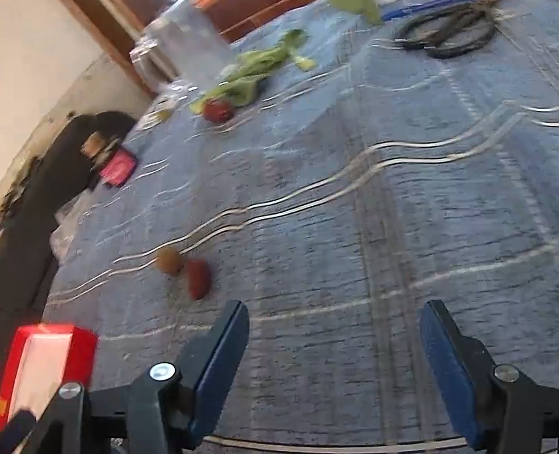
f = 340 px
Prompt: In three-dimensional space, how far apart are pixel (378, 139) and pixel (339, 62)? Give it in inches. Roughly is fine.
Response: My estimate is 6 inches.

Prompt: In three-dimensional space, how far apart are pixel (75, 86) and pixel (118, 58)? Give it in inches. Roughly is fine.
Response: My estimate is 11 inches.

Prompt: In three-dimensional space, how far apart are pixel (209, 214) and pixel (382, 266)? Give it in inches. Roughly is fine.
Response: My estimate is 6 inches.

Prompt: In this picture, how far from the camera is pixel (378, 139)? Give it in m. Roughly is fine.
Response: I'd say 0.19 metres.

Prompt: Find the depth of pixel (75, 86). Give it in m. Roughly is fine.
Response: Its depth is about 1.31 metres.

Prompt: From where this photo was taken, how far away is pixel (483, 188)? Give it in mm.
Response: I'd estimate 141 millimetres.

